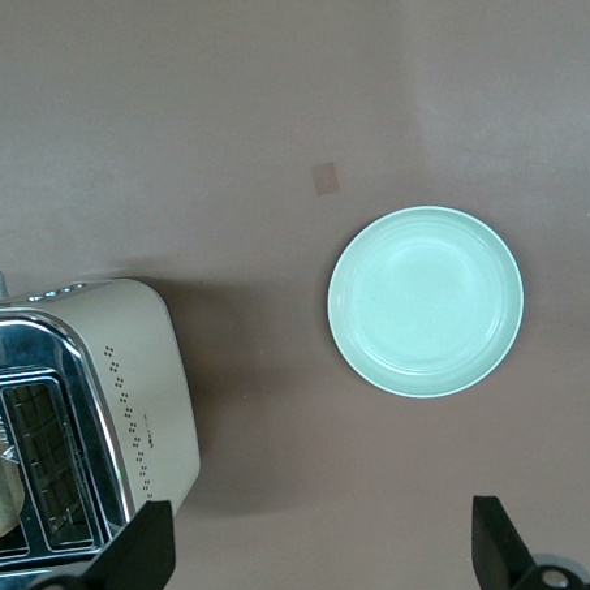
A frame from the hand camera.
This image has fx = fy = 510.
> Assuming grippers parked at each side edge of the image and the closer one picks things up, will the right gripper pick up the toaster?
no
> If this photo were mirrored side-to-side, on which side of centre would the mint-green plate seen at [425, 292] be: left or right?
left
> Splitting the photo down the middle, which half would be safe to throw away if the toaster is needed, right or left?
right
